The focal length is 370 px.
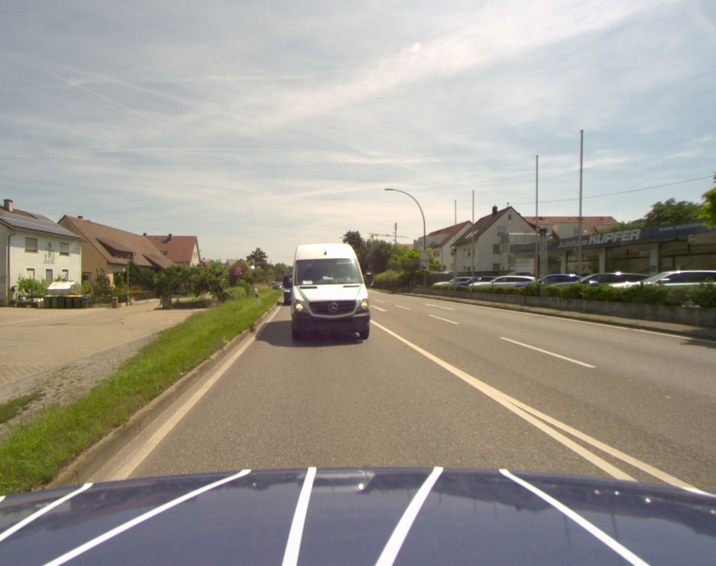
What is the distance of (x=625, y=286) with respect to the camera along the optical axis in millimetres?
15957

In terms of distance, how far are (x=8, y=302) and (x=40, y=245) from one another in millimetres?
6354

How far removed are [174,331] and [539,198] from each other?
58.4 ft

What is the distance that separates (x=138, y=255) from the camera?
5407 centimetres

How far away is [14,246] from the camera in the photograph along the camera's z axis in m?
28.1

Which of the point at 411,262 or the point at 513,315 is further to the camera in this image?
the point at 411,262

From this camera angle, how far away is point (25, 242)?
29.5 metres

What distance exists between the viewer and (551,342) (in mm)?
9545

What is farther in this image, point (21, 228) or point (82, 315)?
point (21, 228)

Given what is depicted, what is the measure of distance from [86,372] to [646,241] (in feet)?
98.2

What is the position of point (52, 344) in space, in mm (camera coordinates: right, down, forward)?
(-10676, 2134, 11792)

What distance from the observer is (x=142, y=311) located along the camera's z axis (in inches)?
1046

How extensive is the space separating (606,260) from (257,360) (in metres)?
30.8

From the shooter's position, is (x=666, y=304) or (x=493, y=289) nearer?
(x=666, y=304)

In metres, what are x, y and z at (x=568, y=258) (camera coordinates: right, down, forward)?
(17.63, -2.08, 34.38)

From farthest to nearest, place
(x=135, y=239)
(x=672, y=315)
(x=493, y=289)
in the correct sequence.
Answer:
(x=135, y=239) → (x=493, y=289) → (x=672, y=315)

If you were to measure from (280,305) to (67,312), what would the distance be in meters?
17.0

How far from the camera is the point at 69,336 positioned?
44.4 feet

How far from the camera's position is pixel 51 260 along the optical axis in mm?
32928

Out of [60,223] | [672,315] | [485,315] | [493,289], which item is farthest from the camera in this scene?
[60,223]

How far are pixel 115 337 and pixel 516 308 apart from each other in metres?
17.6

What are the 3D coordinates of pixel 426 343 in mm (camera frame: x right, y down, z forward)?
(1630, 1510, 9580)

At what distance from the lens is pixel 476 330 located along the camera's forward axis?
11764mm
